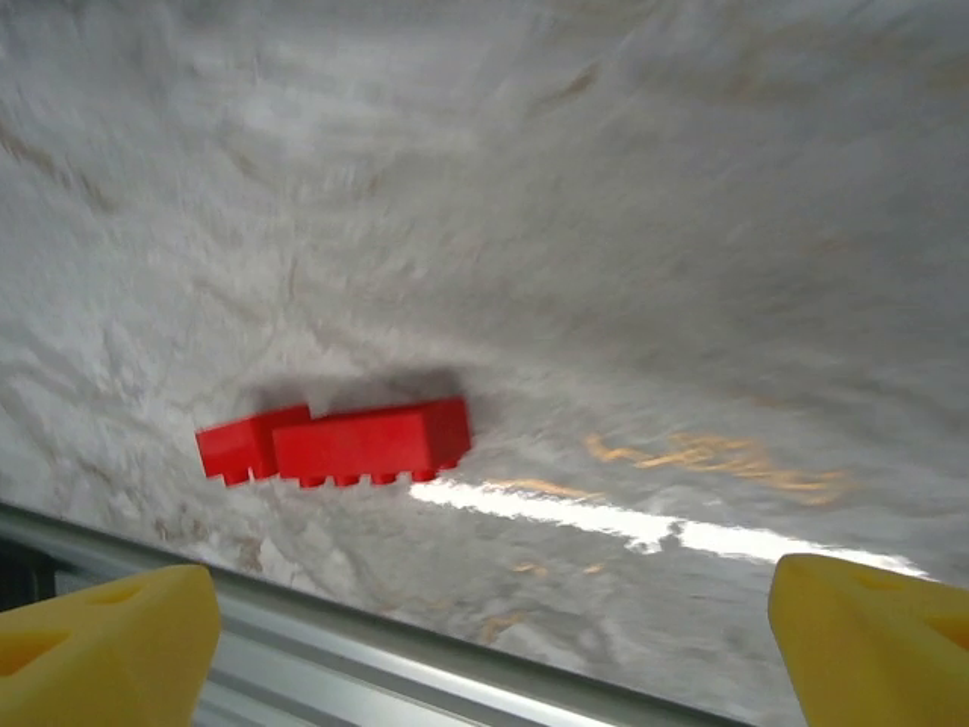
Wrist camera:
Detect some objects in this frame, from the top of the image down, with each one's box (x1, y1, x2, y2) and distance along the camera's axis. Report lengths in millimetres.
1. red toy brick: [273, 398, 471, 488]; 186 mm
2. red toy brick: [195, 404, 310, 486]; 220 mm
3. silver metal rail: [0, 503, 740, 727]; 267 mm

